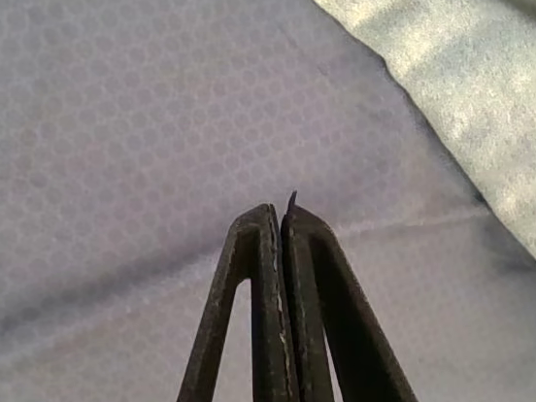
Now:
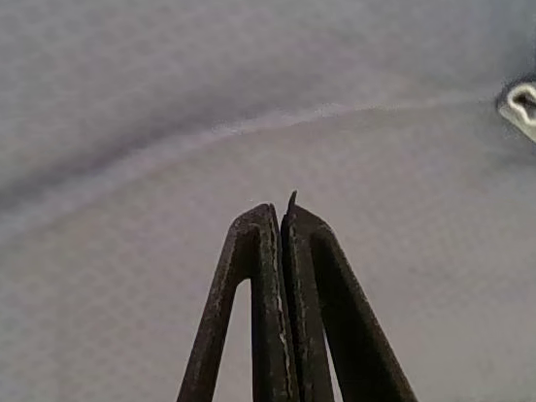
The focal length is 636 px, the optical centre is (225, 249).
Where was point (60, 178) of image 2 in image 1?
[141, 274]
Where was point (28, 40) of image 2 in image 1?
[128, 163]
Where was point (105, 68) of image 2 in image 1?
[185, 186]
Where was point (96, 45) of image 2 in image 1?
[180, 167]
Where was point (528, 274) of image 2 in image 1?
[523, 367]
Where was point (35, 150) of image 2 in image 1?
[123, 251]
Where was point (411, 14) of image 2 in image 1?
[433, 144]
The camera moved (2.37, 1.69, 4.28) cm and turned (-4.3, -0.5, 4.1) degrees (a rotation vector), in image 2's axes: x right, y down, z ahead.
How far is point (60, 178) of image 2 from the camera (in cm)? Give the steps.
In image 1: (141, 274)
Lens distortion: small
Without the rotation = (141, 274) rotated by (4.3, 0.5, -4.1) degrees = (147, 232)
Disparity in x = 147 - 60 = 87 px
Pixels from centre = 147 - 225 = -78 px
Depth = (focal length × move right - pixels from centre × move ahead) / disparity = (636 × 2.37 - (-78) × 4.28) / 87 = (1507.32 - (-333.84)) / 87 = 1841.16 / 87 = 21.2 cm
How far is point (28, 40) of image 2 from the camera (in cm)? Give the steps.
In image 1: (128, 163)
Lens distortion: small
Without the rotation = (128, 163) rotated by (4.3, 0.5, -4.1) degrees = (125, 121)
Disparity in x = 125 - 28 = 97 px
Pixels from centre = 125 - 225 = -100 px
Depth = (focal length × move right - pixels from centre × move ahead) / disparity = (636 × 2.37 - (-100) × 4.28) / 97 = (1507.32 - (-428)) / 97 = 1935.32 / 97 = 20.0 cm
